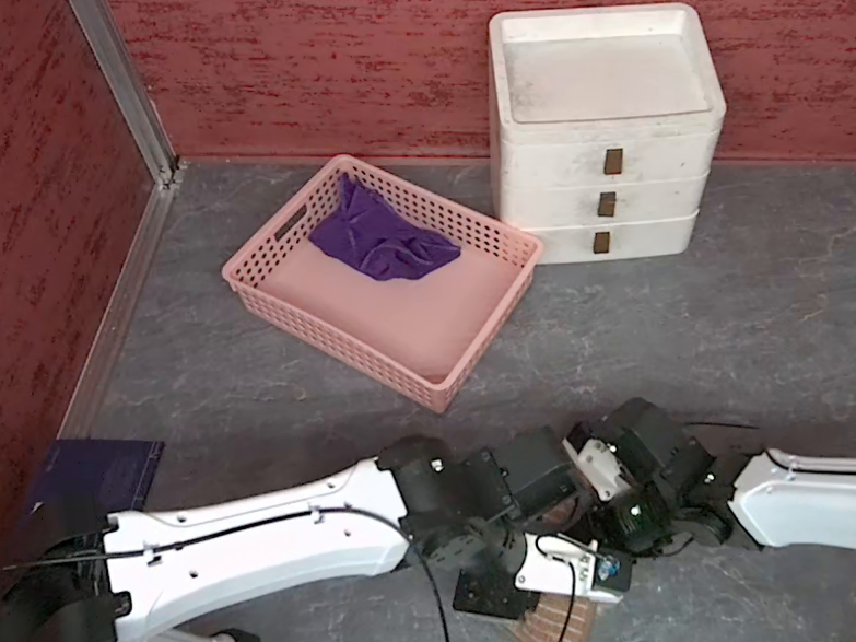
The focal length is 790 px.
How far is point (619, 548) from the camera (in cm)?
77.6
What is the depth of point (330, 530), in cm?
49.8
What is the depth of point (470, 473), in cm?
60.5
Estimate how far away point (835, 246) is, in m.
1.140
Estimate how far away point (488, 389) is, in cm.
99.0
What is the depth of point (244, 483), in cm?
91.2
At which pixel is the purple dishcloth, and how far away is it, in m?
(367, 234), 1.100 m
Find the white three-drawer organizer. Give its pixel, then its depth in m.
(600, 170), 0.978 m
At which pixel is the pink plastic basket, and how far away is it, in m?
(424, 336), 1.039 m
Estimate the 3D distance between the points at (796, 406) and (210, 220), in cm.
85.1
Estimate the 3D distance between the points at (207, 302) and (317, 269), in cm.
15.1
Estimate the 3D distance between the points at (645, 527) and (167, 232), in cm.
80.0
